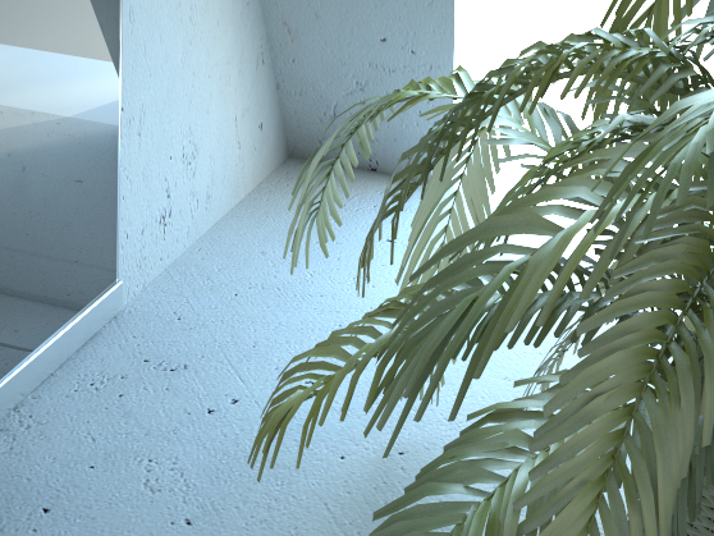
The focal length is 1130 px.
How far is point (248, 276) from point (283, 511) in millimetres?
764

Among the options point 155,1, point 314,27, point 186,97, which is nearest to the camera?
point 155,1

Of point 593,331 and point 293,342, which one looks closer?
point 593,331

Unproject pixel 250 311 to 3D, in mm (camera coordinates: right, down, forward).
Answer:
(-194, 79, 2053)

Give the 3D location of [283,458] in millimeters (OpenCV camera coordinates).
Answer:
(-106, 275, 1621)

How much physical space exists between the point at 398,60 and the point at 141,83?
2.45 feet

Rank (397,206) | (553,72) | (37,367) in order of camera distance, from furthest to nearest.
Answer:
(37,367)
(397,206)
(553,72)

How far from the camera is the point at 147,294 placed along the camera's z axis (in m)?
2.07

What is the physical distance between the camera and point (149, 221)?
2.06 meters

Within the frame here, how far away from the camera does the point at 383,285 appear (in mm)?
2224

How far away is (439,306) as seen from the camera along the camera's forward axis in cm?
102

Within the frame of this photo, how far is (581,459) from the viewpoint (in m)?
0.84

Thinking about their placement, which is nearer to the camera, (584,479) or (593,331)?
(584,479)

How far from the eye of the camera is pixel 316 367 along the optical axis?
1.13m

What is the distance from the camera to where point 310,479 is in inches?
62.3

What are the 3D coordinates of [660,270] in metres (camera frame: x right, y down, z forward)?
(0.23, 0.00, 0.90)

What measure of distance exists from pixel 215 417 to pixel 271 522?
27 cm

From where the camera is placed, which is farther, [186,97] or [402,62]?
[402,62]

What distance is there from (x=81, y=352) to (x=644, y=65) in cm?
111

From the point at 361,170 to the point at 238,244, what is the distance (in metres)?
0.61

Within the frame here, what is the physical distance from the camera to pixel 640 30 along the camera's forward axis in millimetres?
1085

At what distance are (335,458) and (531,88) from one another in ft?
2.48

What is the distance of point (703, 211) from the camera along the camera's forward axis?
94cm
